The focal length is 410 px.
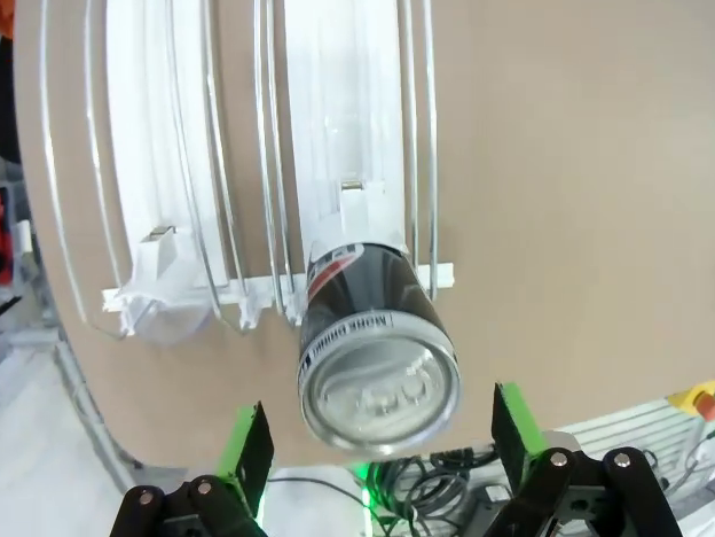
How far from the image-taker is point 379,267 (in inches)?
6.44

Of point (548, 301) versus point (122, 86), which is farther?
point (548, 301)

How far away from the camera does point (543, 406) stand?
0.33 m

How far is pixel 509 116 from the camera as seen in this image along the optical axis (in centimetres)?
24.1

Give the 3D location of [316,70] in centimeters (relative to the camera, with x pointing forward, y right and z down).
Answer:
(22.2, -2.4, -11.5)

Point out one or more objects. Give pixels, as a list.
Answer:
- white wire-rail dispenser (337, 107)

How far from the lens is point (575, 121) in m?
0.24

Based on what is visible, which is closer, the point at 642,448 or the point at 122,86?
the point at 122,86

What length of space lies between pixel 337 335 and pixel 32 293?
1.61 metres

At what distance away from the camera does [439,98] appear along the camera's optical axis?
0.771 feet

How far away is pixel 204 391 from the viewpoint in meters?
0.30

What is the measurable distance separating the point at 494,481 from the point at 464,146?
528 mm

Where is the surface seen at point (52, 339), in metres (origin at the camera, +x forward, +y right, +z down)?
(1.249, -1.153, 0.249)

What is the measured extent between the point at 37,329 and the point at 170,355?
1.46 metres

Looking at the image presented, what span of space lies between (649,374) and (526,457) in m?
0.34

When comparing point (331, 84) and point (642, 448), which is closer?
point (331, 84)

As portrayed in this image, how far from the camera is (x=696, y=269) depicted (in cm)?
29.2

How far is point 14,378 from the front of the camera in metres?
1.10
